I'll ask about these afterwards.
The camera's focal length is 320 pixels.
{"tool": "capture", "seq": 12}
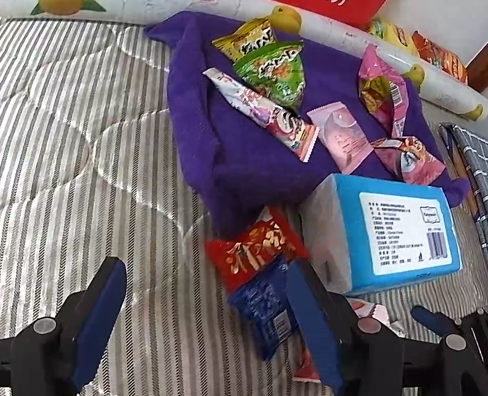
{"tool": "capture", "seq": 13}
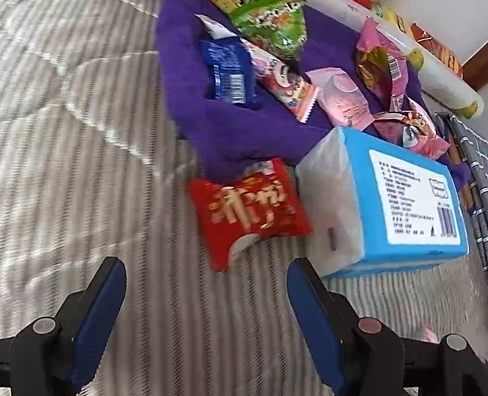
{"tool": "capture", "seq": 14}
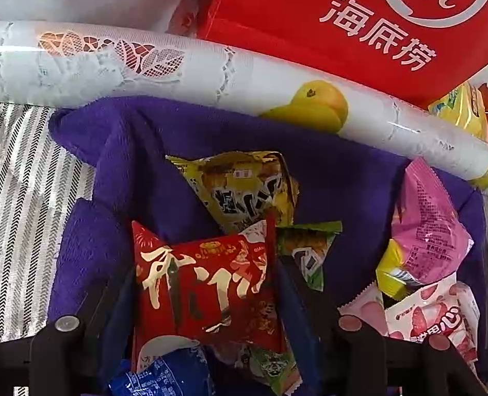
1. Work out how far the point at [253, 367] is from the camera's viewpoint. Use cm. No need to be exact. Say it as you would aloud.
Fourteen centimetres
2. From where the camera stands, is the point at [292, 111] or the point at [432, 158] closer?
The point at [292, 111]
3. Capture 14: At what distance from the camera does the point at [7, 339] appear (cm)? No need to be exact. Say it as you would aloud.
Twelve centimetres
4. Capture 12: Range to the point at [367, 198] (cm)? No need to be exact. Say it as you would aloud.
Twenty-three centimetres
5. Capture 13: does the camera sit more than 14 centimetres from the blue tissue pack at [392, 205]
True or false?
True
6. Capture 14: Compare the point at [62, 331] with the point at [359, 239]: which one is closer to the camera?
The point at [62, 331]
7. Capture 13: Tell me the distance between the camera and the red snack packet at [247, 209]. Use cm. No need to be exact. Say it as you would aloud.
Eighteen centimetres
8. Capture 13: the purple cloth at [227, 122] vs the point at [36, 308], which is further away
The purple cloth at [227, 122]
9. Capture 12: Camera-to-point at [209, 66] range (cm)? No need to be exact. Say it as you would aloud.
Thirty centimetres
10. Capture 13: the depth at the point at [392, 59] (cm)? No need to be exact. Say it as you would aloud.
Twenty-nine centimetres
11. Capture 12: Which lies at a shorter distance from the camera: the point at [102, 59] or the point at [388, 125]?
The point at [102, 59]
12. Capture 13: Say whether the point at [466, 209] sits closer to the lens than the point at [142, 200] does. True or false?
False
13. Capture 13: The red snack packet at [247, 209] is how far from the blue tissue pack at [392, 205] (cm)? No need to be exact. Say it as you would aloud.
Nine centimetres
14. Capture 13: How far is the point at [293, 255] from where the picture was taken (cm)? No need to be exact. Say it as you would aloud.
Twenty-one centimetres
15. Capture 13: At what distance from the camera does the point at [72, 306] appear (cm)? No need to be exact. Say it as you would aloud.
Eight centimetres
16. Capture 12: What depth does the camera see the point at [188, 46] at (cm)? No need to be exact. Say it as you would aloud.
Twenty-six centimetres
